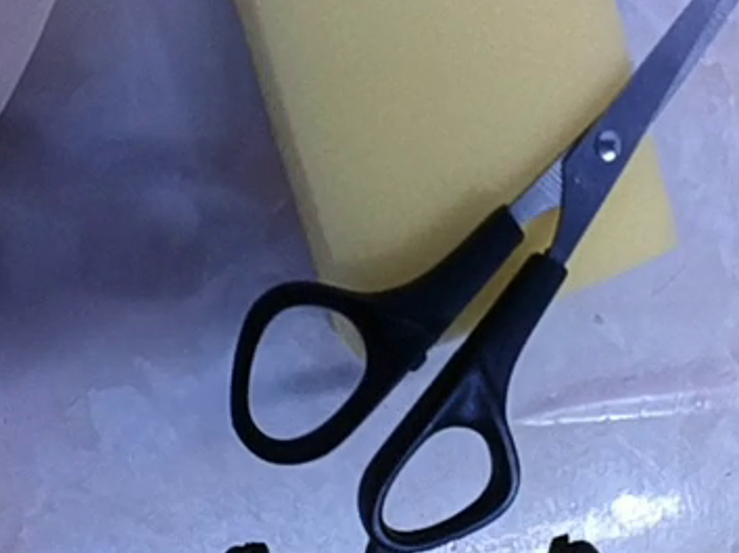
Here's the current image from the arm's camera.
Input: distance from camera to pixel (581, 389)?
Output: Around 17.5 cm
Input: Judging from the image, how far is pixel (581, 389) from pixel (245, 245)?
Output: Around 8.8 cm
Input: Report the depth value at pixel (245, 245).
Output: Around 15.2 cm
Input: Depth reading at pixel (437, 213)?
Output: Around 12.9 cm
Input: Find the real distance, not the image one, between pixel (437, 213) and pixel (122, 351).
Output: Around 7.2 cm
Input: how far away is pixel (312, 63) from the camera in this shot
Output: Around 12.1 cm
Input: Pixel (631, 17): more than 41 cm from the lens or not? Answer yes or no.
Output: No
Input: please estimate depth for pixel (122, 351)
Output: Around 14.9 cm
